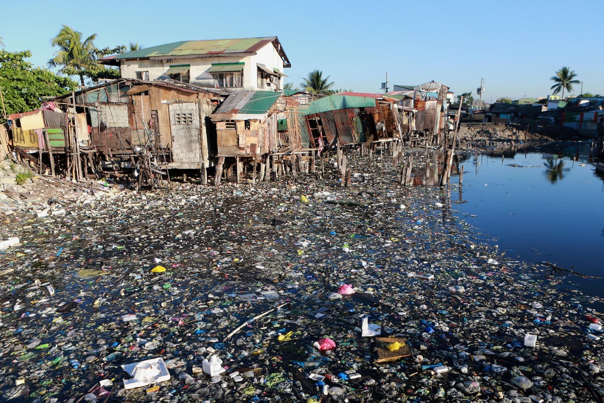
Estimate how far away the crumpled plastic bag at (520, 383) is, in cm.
381.4
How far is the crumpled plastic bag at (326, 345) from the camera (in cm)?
444.5
